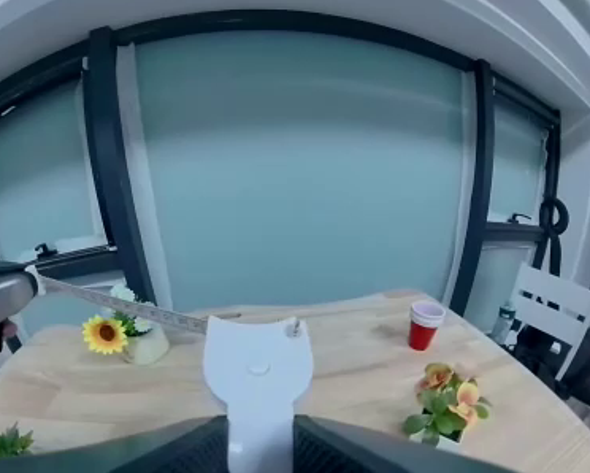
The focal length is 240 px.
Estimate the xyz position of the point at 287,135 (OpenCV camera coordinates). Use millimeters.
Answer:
(-22, -404, 962)

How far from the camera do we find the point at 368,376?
16.19 inches

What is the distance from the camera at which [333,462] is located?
6.1 centimetres

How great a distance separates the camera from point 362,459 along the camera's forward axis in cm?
5.3

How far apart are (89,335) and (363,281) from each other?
1139 millimetres

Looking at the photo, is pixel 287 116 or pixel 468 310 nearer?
pixel 287 116

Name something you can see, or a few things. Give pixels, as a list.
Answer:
- pale yellow tape (135, 313)

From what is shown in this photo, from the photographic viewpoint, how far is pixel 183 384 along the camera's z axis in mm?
371

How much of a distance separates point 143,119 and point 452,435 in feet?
3.989

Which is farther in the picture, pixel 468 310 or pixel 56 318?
pixel 468 310

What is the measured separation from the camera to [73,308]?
79.9 centimetres

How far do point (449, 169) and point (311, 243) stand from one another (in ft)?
2.727

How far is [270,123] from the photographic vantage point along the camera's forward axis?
93.8 centimetres

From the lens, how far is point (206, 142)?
891 mm

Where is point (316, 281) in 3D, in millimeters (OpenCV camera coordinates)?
(104, 211, 1121)

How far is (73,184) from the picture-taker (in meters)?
0.758

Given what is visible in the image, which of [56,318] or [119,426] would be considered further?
[56,318]

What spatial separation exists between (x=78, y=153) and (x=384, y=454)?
1198 mm
